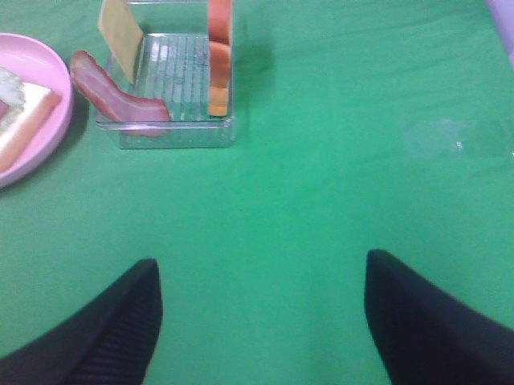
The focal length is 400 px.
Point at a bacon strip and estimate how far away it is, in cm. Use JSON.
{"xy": [112, 96], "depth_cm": 39.9}
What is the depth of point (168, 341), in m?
0.331
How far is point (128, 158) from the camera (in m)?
0.418
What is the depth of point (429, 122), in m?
0.432
